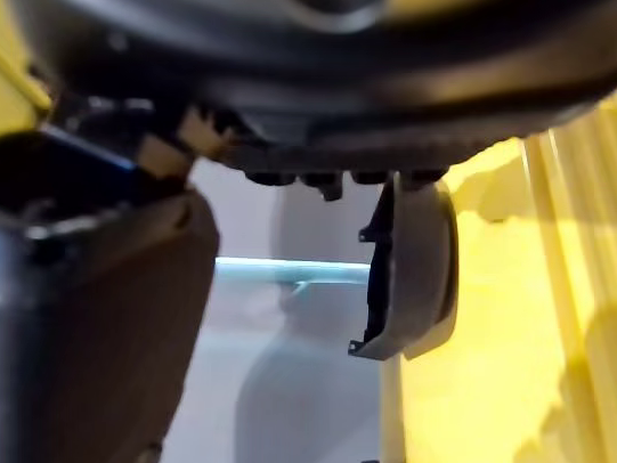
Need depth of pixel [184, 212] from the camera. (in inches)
about 2.4 in
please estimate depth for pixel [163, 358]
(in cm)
about 6.9 cm
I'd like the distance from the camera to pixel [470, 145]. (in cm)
about 6.8 cm
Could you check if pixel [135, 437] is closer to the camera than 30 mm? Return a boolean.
false
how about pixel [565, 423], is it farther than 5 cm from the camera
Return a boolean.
true
